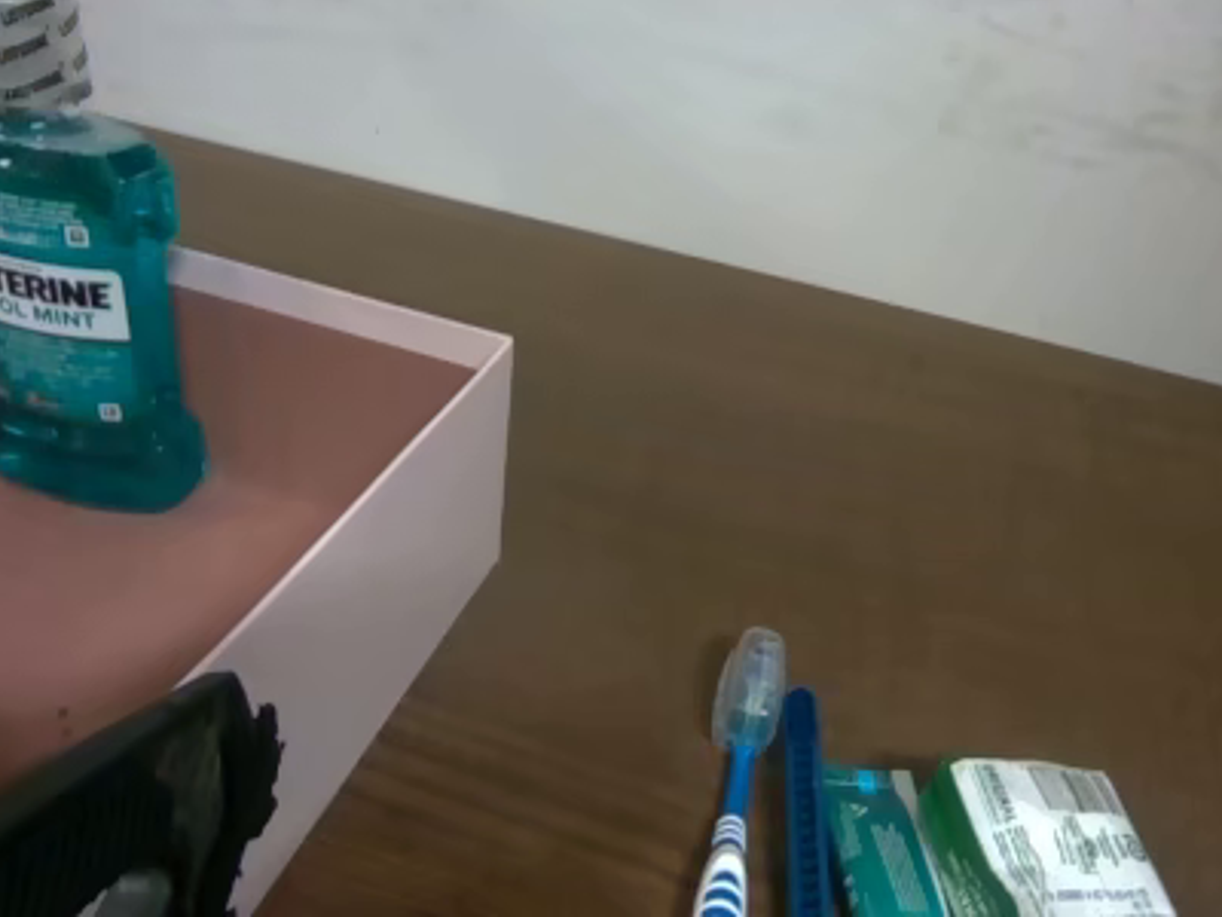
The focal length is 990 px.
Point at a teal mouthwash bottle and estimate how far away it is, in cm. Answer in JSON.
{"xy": [41, 178], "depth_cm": 28.4}
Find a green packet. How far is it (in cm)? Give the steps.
Position in the image: (869, 796)
Edges: (836, 851), (917, 833)
Size in pixels = sqrt((917 - 836)^2 + (851 - 833)^2) = 83 px
Physical size ≈ 2.4 cm
Distance = focal length * physical size / size in pixels = 990 * 2.4 / 83 = 28.6 cm
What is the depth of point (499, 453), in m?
0.332
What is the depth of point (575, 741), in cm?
30.2
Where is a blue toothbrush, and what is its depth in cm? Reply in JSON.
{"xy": [753, 670], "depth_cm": 31.1}
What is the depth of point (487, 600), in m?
0.348
